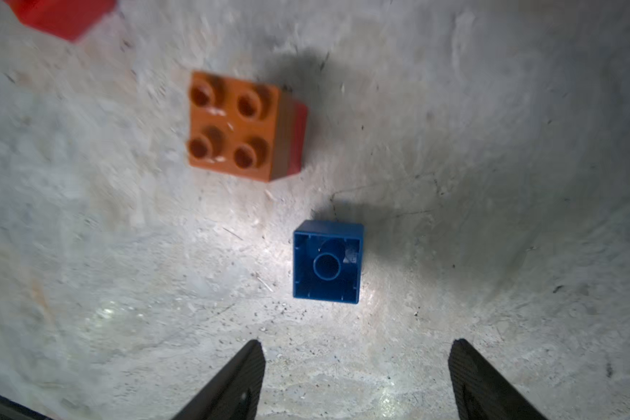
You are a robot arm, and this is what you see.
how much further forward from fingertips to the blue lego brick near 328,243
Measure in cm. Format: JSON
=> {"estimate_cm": 3.5}
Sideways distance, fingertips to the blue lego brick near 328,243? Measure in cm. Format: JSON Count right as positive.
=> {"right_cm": -1.1}
